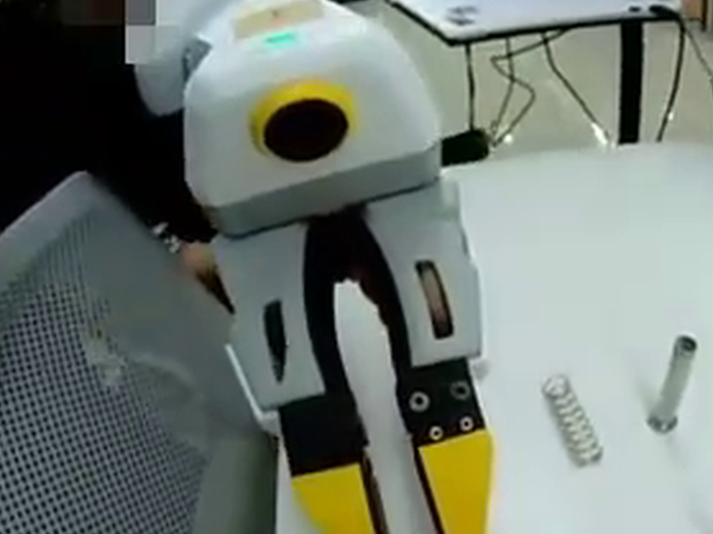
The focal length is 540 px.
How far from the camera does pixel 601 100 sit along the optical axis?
8.332ft

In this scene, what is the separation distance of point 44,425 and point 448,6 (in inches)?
21.07

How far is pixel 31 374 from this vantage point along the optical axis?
0.198m

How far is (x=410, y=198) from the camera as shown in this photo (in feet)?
0.569

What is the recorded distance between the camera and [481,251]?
0.402m

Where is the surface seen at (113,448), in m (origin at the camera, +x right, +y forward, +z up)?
(-0.110, 0.216, -0.077)

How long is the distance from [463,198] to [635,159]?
0.188 metres

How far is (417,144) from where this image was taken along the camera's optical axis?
152 millimetres

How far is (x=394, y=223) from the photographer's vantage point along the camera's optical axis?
0.562 feet

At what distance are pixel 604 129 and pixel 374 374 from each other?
230.0 centimetres

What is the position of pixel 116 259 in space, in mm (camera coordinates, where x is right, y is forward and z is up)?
(-124, 262, 8)

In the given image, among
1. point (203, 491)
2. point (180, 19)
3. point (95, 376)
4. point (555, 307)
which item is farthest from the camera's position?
point (555, 307)

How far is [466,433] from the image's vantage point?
0.472 feet

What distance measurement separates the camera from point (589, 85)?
9.068ft

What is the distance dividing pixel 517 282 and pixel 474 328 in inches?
8.62

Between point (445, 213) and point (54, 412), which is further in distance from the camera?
point (54, 412)

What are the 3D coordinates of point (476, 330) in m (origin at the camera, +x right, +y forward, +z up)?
(0.036, 0.157, -0.018)

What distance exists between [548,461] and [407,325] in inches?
5.49

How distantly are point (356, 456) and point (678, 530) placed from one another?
167 millimetres

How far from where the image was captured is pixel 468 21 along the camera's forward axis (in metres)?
0.465

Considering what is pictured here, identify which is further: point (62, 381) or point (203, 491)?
point (203, 491)

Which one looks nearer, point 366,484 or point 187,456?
point 366,484

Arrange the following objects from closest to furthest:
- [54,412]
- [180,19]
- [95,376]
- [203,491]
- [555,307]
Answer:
[180,19], [54,412], [95,376], [203,491], [555,307]
